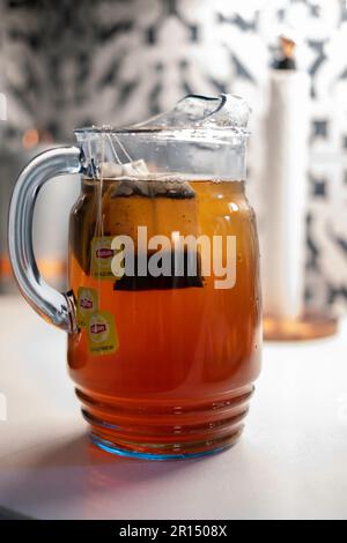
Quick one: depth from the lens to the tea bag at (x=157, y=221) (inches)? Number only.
29.1
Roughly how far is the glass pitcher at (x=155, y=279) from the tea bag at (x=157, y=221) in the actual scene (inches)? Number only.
1.5
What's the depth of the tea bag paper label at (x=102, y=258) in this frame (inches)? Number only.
29.4
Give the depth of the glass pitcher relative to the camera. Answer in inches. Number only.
28.9
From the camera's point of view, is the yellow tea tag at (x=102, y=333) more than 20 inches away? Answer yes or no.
Yes.
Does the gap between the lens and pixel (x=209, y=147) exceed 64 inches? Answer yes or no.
No.
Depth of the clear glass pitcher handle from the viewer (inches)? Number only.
30.6
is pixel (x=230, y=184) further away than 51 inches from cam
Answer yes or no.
No.
